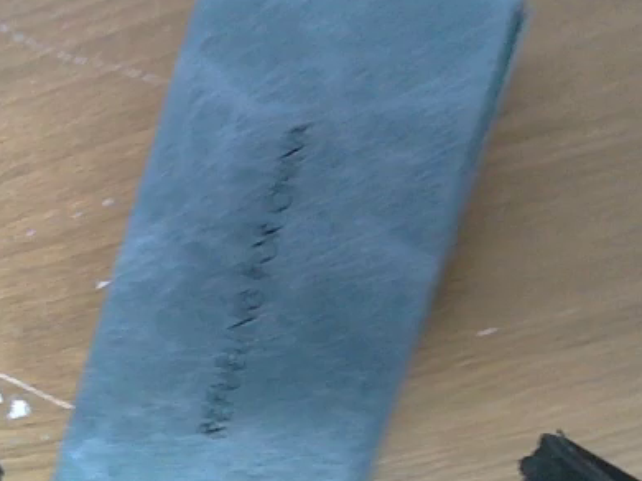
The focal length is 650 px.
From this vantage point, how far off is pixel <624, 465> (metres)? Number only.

0.150

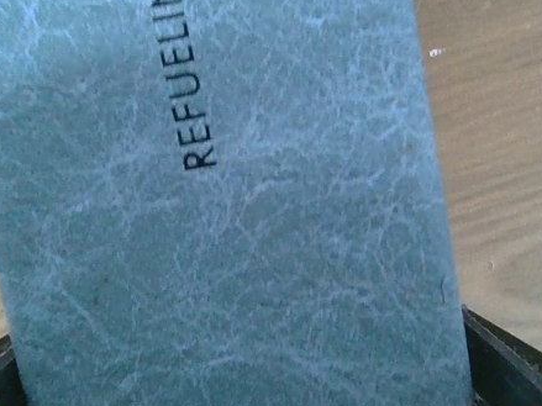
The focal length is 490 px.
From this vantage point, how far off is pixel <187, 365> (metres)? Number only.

0.069

